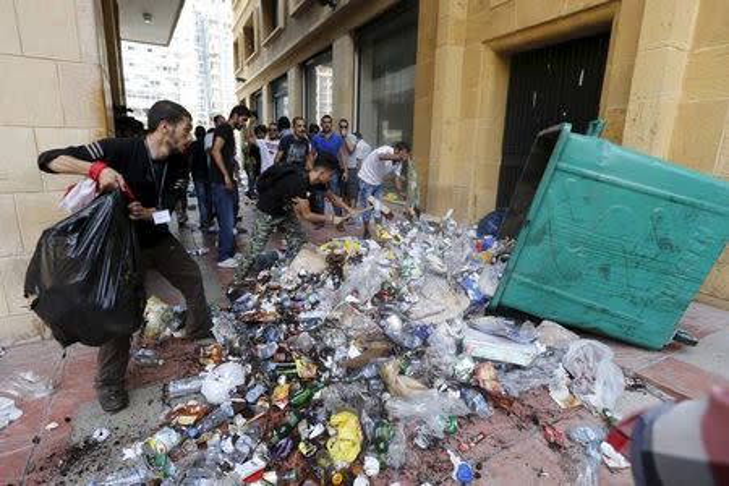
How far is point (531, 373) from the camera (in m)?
2.551
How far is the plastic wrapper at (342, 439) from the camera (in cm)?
196.3
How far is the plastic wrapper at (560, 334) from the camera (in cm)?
288.7
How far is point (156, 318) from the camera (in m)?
3.092
